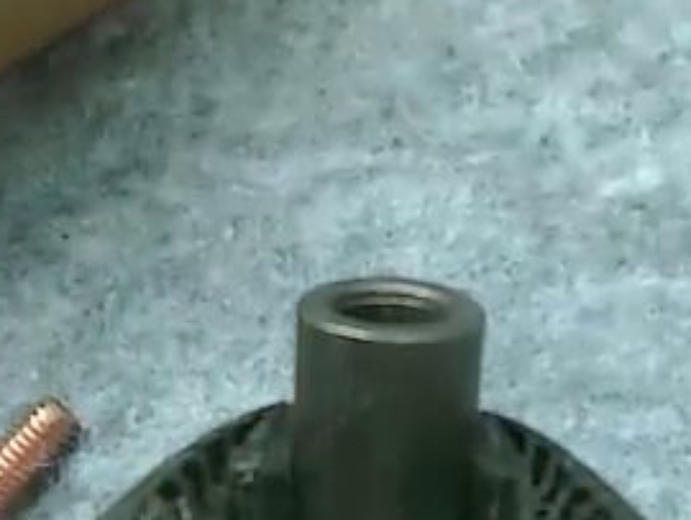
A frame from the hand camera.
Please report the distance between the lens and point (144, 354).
19.6 cm
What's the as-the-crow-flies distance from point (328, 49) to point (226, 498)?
10.3 cm
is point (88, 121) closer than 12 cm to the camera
No
